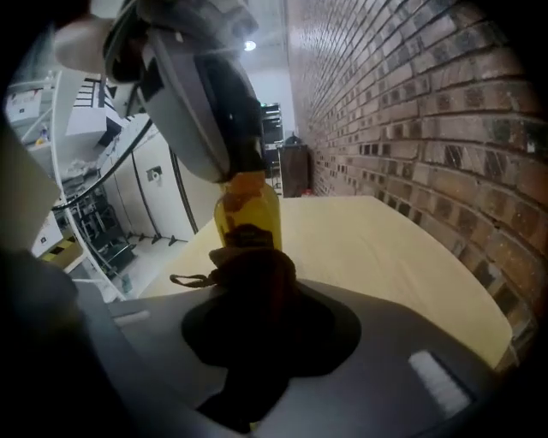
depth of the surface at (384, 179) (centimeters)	39
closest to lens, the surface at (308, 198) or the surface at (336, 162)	surface at (308, 198)
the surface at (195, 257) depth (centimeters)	23
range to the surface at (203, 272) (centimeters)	20
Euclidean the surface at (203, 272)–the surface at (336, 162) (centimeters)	103
